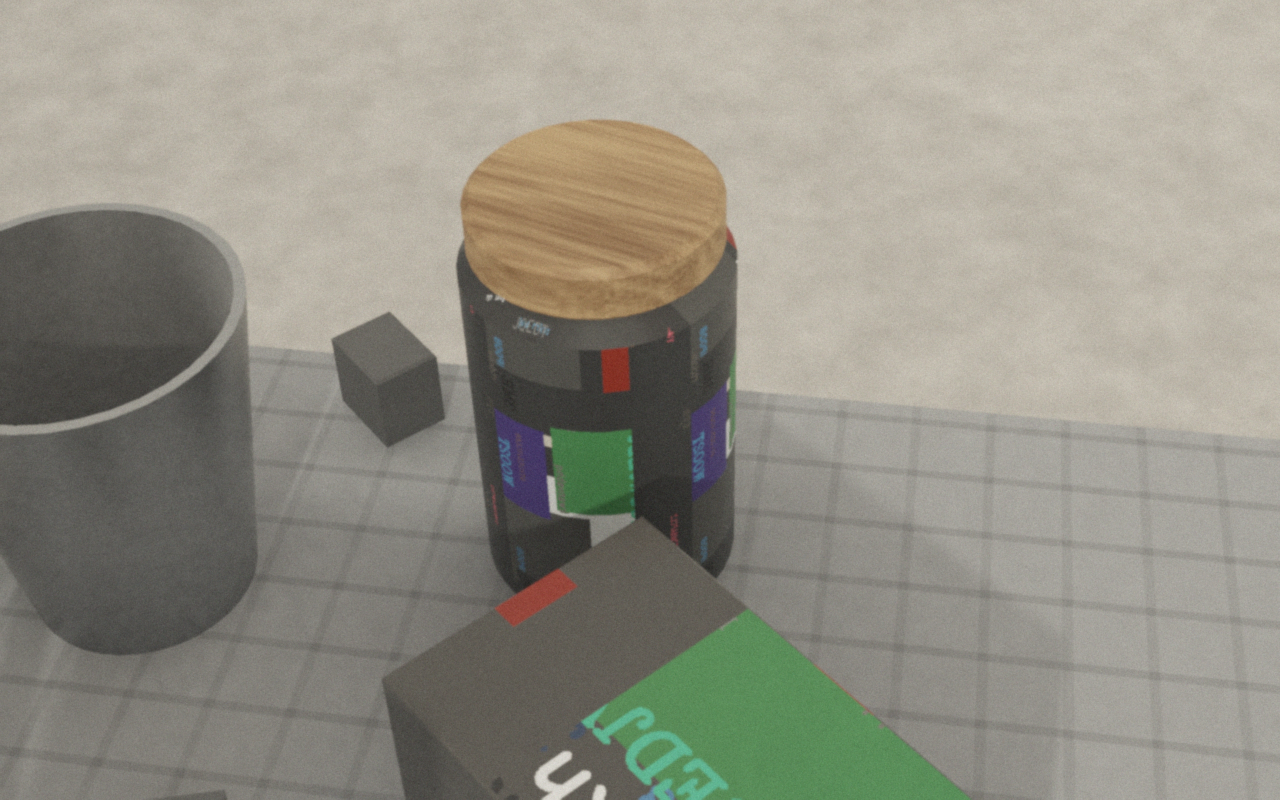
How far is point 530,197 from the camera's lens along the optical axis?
0.418 m

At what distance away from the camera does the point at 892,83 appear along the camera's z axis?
1.818m

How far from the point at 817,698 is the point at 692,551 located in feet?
0.342

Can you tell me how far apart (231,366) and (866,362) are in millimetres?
1111

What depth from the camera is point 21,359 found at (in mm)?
480

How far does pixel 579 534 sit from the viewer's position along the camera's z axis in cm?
45.1

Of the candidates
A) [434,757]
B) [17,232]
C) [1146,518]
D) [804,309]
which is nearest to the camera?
[434,757]

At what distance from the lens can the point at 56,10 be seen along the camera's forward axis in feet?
6.456

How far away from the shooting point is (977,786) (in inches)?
17.35

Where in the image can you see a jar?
[600,343]

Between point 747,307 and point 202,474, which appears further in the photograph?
point 747,307

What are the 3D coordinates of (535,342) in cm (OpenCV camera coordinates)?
(-2.4, -1.3, 41.1)

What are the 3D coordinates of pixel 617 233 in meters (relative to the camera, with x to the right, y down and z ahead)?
(-0.005, -0.038, 0.407)

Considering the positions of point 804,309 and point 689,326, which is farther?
point 804,309

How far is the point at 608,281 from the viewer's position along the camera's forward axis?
1.309 ft

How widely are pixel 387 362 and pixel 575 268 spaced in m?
0.138

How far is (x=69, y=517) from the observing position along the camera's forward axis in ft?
1.411

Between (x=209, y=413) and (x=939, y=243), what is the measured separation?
1257mm
